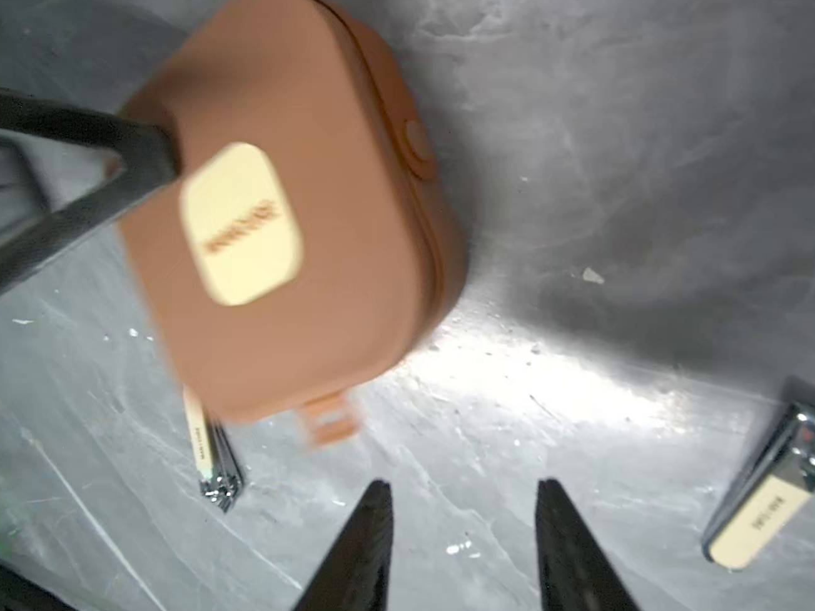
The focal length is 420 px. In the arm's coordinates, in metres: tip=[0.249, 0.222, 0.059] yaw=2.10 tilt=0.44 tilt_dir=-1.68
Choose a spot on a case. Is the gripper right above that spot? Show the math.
Case: pixel (296, 253)
Where the gripper would land: (498, 397)
Gap right in the image ~ -0.049 m
Gap up in the image ~ 0.049 m
Image right, in the arm's axes = (cos(yaw), sin(yaw)) = (cos(2.10), sin(2.10)) = (-0.505, 0.863)
Image up, in the arm's axes = (-sin(yaw), cos(yaw)) = (-0.863, -0.505)
Move = gap right * image right + gap up * image up = -0.049 * (-0.505, 0.863) + 0.049 * (-0.863, -0.505) = (-0.018, -0.067) m
Target = tip + move = (0.249, 0.222) + (-0.018, -0.067) = (0.231, 0.155) m
Length of the move = sqrt((-0.018)**2 + (-0.067)**2) = 0.069 m
Lined up (within 0.02 m)? 0.069 >= 0.02, so no
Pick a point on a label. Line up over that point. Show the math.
Label: pixel (238, 217)
Where the gripper would land: (498, 397)
Gap right in the image ~ -0.068 m
Gap up in the image ~ 0.057 m
Image right, in the arm's axes = (cos(yaw), sin(yaw)) = (cos(2.10), sin(2.10)) = (-0.505, 0.863)
Image up, in the arm's axes = (-sin(yaw), cos(yaw)) = (-0.863, -0.505)
Move = gap right * image right + gap up * image up = -0.068 * (-0.505, 0.863) + 0.057 * (-0.863, -0.505) = (-0.015, -0.087) m
Target = tip + move = (0.249, 0.222) + (-0.015, -0.087) = (0.234, 0.135) m
Length of the move = sqrt((-0.015)**2 + (-0.087)**2) = 0.088 m
Already lined up (within 0.02 m)? 0.088 >= 0.02, so no
